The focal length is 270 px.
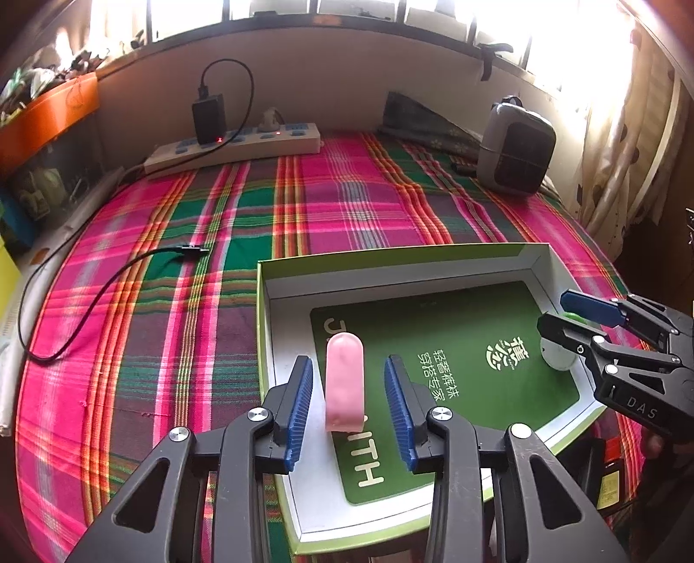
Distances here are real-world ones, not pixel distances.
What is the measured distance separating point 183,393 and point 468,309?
0.638 feet

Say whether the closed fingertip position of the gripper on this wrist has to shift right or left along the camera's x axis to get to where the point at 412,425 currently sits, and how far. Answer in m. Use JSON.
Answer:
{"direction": "right", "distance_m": 0.020}

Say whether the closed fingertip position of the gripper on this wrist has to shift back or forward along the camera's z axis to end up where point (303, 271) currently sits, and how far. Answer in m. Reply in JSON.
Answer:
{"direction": "forward", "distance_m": 0.027}

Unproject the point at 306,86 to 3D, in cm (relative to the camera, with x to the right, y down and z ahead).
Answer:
(-6.4, -32.8, 32.5)

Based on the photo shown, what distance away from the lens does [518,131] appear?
23.9 cm

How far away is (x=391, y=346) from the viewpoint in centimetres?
15.7

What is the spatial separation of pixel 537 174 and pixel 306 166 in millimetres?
321

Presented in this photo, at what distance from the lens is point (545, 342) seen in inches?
6.19

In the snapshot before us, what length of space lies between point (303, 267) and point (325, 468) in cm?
11.1

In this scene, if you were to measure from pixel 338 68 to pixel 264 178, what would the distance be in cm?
24.2

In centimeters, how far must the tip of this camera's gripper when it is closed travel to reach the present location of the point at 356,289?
5.8

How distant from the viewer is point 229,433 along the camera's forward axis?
0.067 meters

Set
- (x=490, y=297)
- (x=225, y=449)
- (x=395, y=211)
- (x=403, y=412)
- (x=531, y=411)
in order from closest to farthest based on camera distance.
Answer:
1. (x=225, y=449)
2. (x=403, y=412)
3. (x=531, y=411)
4. (x=490, y=297)
5. (x=395, y=211)

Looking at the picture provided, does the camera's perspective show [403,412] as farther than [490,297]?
No

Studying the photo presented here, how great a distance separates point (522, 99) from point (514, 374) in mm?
557

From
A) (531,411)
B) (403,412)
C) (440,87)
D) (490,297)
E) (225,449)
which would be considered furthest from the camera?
(440,87)

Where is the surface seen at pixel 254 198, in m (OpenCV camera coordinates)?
(-0.091, -0.095, 0.242)

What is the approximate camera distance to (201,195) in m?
0.248

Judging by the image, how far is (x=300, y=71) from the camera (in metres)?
0.302

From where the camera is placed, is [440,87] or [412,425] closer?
[412,425]

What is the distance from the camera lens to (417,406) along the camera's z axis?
80 mm

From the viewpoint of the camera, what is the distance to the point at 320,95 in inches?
13.46

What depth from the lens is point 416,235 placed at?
0.228m

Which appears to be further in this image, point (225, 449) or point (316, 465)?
point (316, 465)

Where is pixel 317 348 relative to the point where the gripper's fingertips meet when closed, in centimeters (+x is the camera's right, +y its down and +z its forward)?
(-1.6, -0.3, 2.1)

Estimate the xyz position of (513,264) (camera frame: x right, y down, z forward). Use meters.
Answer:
(0.144, -0.026, 0.197)

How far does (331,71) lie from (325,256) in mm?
365
